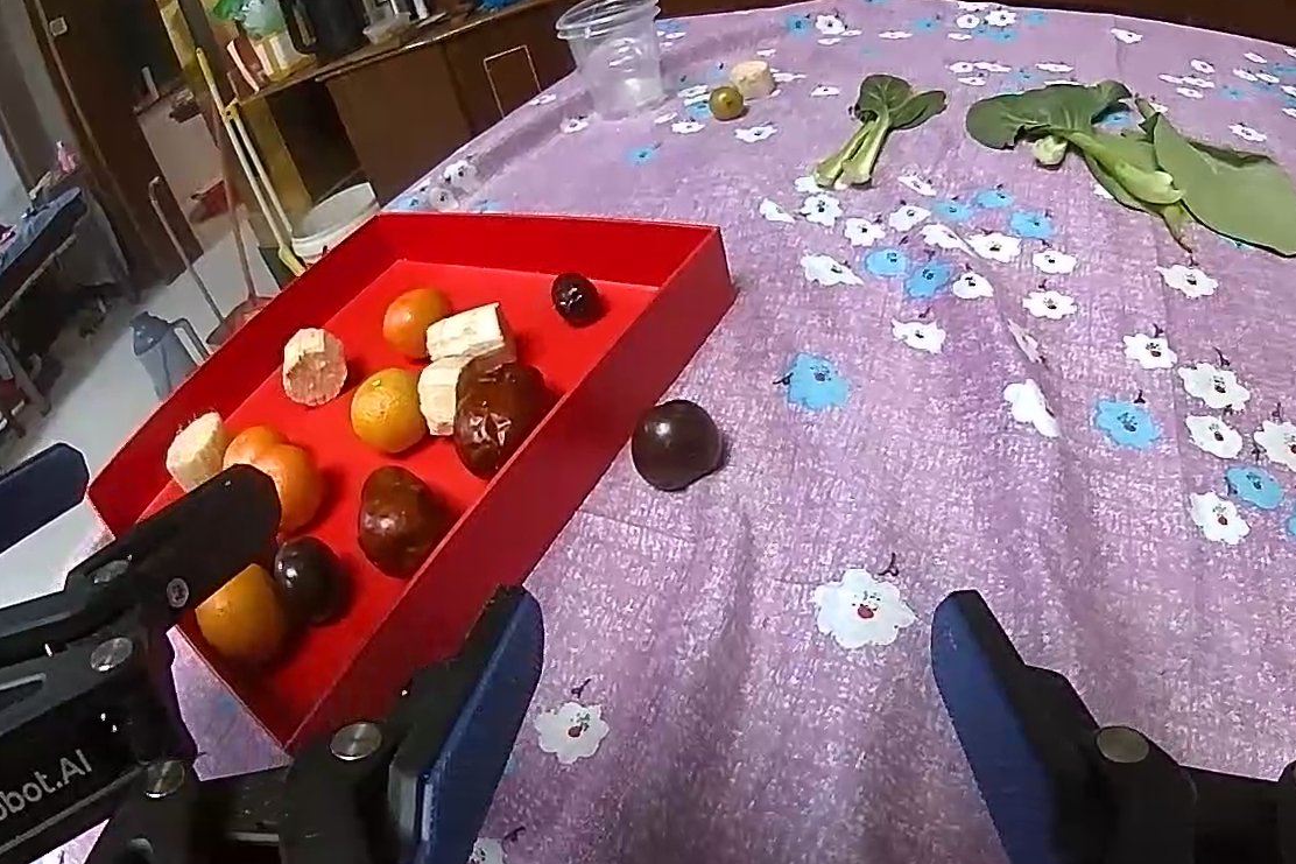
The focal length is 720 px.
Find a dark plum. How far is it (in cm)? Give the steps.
Pixel: (675, 444)
Edge pixels: (635, 467), (714, 422)
Size in the image = sqrt((714 - 635)**2 + (467 - 422)**2) = 91 px
Physical size ~ 2.8 cm
Depth = focal length * physical size / size in the image = 720 * 2.8 / 91 = 22.2 cm
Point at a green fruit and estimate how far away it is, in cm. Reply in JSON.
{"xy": [725, 103], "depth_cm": 44.0}
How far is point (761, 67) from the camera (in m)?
0.467
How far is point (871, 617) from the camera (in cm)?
17.9
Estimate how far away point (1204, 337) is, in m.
0.229
